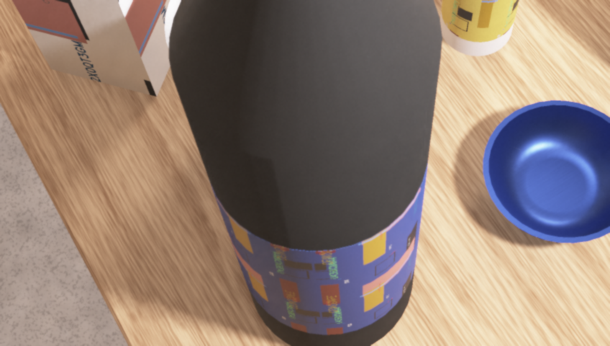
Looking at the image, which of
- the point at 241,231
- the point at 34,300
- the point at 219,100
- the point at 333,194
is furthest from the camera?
the point at 34,300

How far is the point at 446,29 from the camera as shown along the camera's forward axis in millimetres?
571

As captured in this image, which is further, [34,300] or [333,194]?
[34,300]

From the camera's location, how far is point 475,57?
22.63 inches

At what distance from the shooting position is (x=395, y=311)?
0.483 metres

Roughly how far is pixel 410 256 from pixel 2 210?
122.7 centimetres

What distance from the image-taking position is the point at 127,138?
0.566m

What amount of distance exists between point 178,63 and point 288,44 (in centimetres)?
4.9

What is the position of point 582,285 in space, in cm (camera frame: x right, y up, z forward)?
(14.6, -5.9, 51.3)

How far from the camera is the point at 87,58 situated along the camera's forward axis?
1.834 feet

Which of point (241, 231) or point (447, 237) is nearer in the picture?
point (241, 231)

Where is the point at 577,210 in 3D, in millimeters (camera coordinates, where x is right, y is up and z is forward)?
(147, -20, 526)

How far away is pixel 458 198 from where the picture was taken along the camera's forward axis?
1.764ft

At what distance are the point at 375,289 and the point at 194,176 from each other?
6.50 inches

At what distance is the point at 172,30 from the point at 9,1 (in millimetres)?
336

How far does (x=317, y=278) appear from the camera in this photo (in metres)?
0.393

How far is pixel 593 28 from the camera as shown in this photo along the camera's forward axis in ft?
1.897
